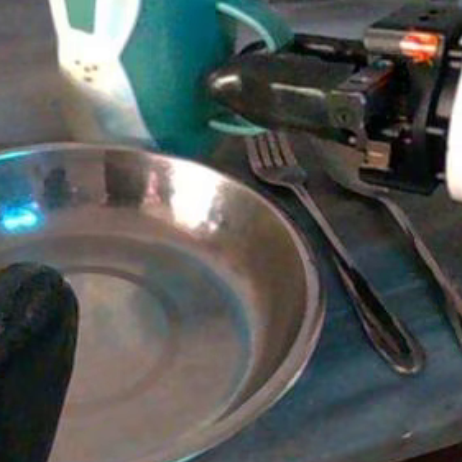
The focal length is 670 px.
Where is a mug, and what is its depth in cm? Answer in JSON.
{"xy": [148, 0], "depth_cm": 23.1}
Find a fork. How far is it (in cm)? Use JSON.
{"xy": [272, 161], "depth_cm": 31.1}
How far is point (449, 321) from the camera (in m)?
0.24
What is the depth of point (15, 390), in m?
0.07
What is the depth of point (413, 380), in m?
0.22
